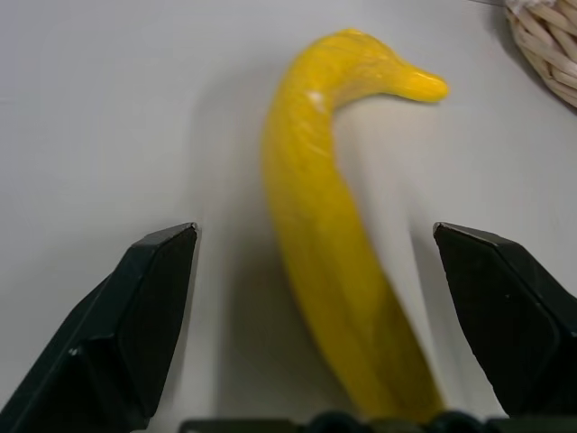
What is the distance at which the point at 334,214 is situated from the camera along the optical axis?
0.093 m

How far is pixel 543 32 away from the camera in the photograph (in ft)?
0.625

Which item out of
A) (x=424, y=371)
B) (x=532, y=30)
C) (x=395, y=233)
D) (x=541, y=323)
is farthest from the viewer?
(x=532, y=30)

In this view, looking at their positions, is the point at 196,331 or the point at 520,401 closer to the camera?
the point at 520,401

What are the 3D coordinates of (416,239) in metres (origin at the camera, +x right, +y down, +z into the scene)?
(0.045, 0.008, 0.126)

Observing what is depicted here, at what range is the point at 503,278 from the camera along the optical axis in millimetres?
71

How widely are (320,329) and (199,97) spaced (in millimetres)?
105

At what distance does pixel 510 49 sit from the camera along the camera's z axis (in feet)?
0.730

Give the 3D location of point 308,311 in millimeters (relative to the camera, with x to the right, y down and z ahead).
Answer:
(5, 24, 90)

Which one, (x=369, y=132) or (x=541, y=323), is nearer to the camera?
(x=541, y=323)

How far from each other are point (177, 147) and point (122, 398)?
8.9 centimetres

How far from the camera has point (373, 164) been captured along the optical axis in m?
0.142

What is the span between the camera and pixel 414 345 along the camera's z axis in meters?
0.084

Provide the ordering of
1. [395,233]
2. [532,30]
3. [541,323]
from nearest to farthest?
[541,323] → [395,233] → [532,30]

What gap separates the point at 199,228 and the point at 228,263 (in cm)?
1.5

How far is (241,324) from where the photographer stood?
3.97 inches

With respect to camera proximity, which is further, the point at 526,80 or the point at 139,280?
the point at 526,80

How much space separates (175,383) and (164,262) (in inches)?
1.42

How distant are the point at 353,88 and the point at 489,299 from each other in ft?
0.290

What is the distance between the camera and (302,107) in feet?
0.346

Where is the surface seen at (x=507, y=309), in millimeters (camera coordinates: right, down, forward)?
(44, 19, 70)

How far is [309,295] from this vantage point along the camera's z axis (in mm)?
90

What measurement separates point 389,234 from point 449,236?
3.1 centimetres
